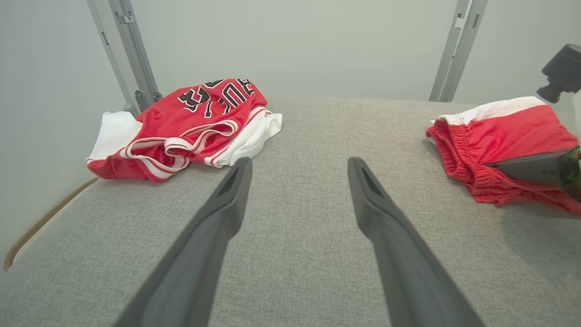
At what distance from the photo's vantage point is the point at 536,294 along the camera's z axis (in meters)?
0.180

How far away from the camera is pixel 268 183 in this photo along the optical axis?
27.6cm

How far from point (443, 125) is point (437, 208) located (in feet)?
0.382

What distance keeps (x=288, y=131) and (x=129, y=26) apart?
740 millimetres

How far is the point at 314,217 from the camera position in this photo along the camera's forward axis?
0.241 metres

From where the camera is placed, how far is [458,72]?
710 millimetres

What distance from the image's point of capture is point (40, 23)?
473 mm

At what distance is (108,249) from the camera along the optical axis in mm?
224

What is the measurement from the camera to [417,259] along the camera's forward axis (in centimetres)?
6.2

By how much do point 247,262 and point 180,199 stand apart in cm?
10.9

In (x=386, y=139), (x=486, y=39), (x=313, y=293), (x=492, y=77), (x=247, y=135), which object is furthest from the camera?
(x=492, y=77)

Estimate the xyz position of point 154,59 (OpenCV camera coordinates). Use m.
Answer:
(-0.468, -0.360, 0.803)

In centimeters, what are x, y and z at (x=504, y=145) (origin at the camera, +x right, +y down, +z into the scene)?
(24.1, -2.0, 26.0)

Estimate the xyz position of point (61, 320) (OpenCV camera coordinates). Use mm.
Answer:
(-181, 125, 183)

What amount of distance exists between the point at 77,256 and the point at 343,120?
1.199 feet

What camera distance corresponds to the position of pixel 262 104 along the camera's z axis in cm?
39.3

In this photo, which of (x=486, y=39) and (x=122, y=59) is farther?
(x=122, y=59)

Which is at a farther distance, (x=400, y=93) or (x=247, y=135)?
(x=400, y=93)

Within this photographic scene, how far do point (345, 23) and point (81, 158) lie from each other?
0.806m

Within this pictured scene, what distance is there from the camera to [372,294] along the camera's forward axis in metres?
0.189

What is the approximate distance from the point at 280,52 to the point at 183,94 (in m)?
0.420

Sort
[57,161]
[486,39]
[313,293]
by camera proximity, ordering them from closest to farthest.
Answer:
[313,293], [57,161], [486,39]

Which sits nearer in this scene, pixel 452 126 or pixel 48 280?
pixel 48 280
